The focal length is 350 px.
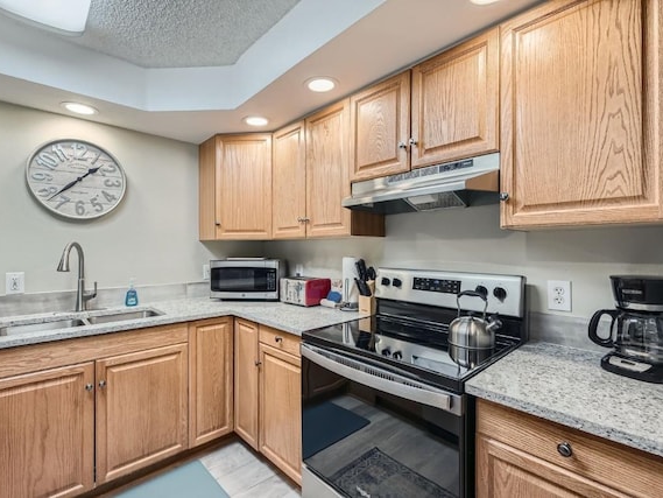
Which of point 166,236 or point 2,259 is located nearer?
point 2,259

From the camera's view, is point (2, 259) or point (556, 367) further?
point (2, 259)

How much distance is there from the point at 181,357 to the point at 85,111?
5.12 feet

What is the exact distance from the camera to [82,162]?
213cm

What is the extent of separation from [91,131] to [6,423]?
1688 millimetres

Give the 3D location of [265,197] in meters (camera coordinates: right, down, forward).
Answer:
(-0.46, -0.35, 2.38)

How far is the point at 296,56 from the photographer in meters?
1.56

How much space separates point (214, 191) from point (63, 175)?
89cm

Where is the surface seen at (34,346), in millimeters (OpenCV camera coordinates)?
(-1301, 428, 1477)

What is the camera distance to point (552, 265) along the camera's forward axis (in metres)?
1.43

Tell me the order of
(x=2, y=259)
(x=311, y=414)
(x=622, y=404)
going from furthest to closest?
(x=2, y=259) > (x=311, y=414) > (x=622, y=404)

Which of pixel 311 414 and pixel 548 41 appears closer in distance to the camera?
pixel 548 41

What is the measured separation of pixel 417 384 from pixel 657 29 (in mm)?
1208

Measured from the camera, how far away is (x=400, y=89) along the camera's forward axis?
1.61 metres

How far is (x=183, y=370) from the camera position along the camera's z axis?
193cm

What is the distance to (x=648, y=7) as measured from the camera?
0.99 meters

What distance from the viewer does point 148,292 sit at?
2.40m

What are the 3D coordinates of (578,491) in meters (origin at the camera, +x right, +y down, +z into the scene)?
(0.59, 0.58, 0.84)

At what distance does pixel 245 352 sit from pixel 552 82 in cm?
190

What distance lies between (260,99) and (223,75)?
33 centimetres

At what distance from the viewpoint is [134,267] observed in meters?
2.35

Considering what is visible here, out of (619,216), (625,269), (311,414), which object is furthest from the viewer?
(311,414)

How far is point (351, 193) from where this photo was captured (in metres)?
1.84
